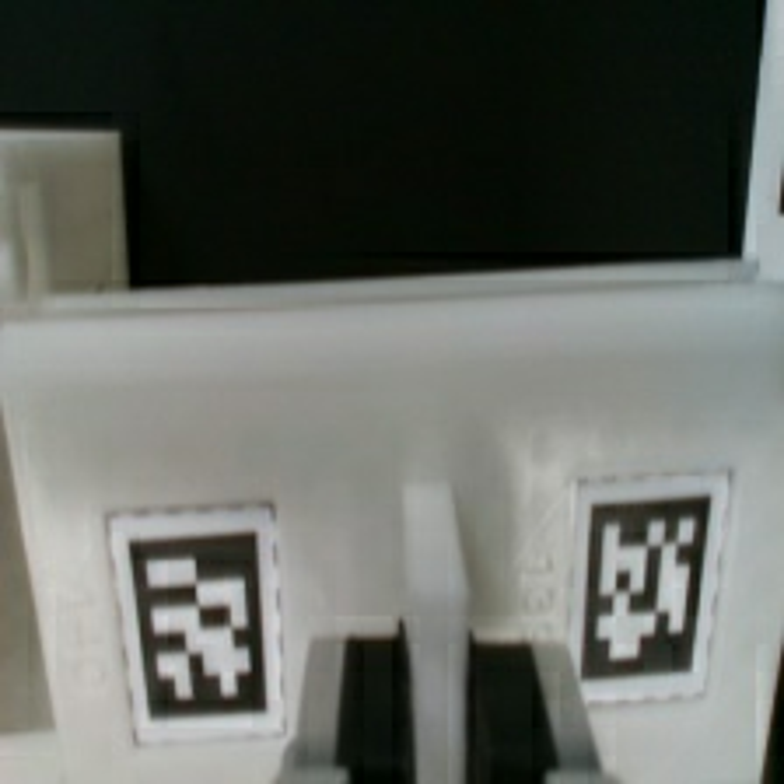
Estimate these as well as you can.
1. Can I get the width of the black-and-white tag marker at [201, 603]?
3.2 centimeters.
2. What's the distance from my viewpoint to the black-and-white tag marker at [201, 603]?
11.7 centimeters.
